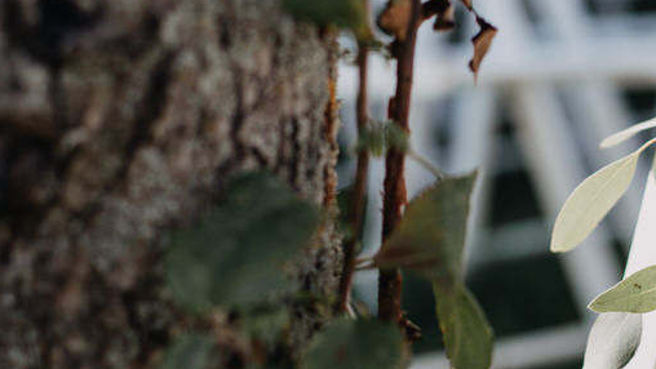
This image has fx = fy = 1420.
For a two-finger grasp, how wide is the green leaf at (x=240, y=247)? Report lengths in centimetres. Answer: It's about 4.1 centimetres across.
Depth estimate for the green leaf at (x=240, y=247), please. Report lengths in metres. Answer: About 0.517 metres.
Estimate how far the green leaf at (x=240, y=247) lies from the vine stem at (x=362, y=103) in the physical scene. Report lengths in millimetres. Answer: It comes to 78 millimetres.
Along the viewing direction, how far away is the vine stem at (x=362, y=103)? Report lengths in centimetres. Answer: It's 55.4 centimetres away.
